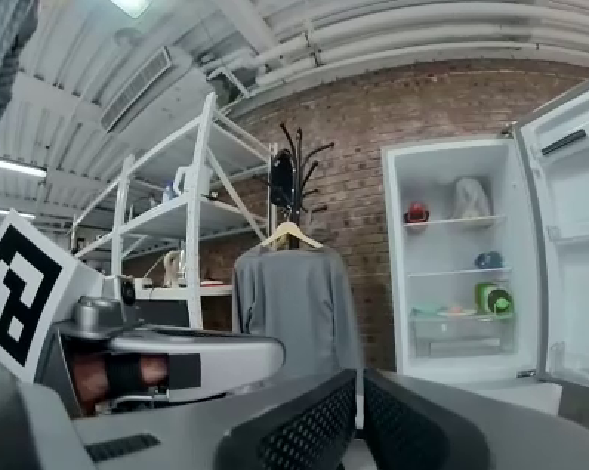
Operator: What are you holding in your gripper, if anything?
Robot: I don't see anything held in my gripper.
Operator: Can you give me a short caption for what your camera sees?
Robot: A grey long-sleeved top hangs on a coat stand between white shelving and an open fridge, in front of a brick wall.
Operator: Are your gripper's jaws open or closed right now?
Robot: They look closed, or very nearly so, with the two textured pads meeting at the front.
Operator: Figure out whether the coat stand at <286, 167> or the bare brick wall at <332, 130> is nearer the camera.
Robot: The coat stand
